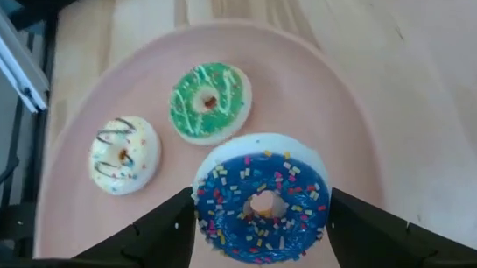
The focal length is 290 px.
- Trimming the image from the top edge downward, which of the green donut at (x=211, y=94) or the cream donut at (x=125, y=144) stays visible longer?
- The cream donut
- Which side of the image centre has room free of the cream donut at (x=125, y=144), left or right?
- Right
